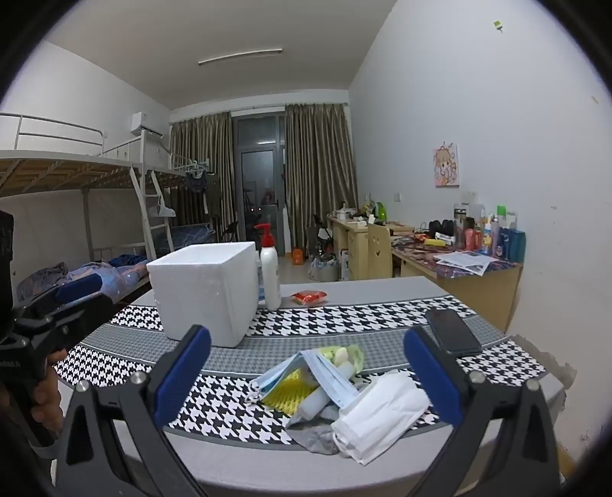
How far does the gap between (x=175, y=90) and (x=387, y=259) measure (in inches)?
158.44

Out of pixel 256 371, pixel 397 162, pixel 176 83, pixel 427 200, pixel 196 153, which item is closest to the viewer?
pixel 256 371

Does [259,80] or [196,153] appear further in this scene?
[196,153]

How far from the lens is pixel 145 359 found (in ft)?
1.047

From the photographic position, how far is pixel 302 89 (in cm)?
332.5

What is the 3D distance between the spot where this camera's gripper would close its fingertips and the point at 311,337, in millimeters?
301

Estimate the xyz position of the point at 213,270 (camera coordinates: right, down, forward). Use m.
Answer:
(-0.143, 0.015, 0.341)

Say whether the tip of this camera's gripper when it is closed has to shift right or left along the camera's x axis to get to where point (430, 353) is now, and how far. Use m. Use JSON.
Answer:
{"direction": "right", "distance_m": 0.049}

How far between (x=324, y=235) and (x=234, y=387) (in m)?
3.059

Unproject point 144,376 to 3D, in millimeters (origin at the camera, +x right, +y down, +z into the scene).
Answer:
(-58, 41, 61)

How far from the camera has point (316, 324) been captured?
0.461 m

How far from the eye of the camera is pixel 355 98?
3015mm

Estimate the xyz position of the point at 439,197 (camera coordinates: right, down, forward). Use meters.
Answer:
(0.967, -0.465, 1.469)

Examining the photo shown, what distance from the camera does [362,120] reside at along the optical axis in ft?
9.664

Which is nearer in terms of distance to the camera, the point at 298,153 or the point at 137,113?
the point at 137,113

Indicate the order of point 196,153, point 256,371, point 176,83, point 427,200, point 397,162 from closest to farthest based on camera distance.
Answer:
1. point 256,371
2. point 427,200
3. point 397,162
4. point 176,83
5. point 196,153

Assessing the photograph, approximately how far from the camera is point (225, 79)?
268.6 centimetres

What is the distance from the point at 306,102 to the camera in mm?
3386

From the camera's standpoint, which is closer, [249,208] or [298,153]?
[298,153]

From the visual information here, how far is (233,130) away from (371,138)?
235.7 centimetres

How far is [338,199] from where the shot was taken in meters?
3.790

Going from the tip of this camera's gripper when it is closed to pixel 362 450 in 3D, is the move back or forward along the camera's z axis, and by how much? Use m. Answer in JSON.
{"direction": "forward", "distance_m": 0.034}

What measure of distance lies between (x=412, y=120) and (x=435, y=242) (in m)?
1.247

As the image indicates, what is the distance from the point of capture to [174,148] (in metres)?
3.424

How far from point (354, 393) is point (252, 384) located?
0.476 feet

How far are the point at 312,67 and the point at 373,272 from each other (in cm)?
318.5

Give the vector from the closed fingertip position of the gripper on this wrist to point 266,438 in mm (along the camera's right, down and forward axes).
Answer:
(-46, 159, 72)
